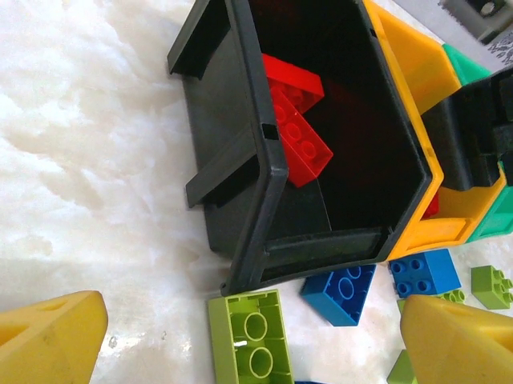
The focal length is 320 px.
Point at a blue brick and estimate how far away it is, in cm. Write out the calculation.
Pixel: (335, 294)
Edge pixels: (306, 280), (364, 298)
Apparent size = √((364 − 306)² + (298 − 280)²) = 61 px
Real size ≈ 3.9 cm
Depth = focal length × real size ÷ apparent size = 320 × 3.9 ÷ 61 = 20.5 cm
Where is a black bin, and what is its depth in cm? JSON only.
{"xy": [237, 152], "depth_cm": 13.7}
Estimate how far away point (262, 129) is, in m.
0.12
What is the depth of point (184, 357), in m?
0.15
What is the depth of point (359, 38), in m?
0.20
